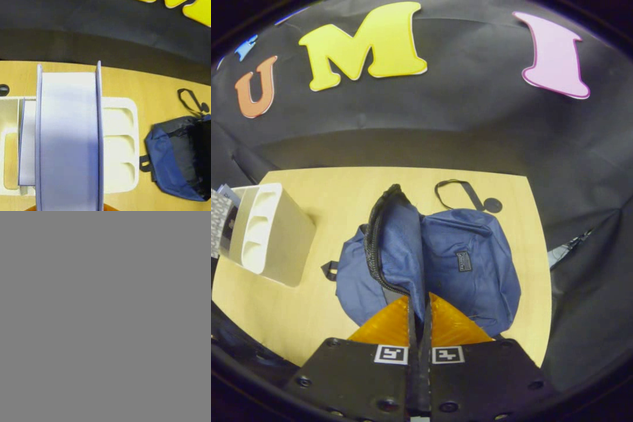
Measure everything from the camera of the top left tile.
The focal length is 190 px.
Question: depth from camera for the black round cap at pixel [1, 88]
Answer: 51.6 cm

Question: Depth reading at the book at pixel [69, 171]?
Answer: 9.6 cm

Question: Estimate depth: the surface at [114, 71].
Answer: 64.5 cm

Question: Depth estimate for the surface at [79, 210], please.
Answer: 8.9 cm

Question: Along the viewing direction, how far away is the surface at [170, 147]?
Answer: 52.5 cm

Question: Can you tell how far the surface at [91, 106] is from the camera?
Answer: 11.2 cm

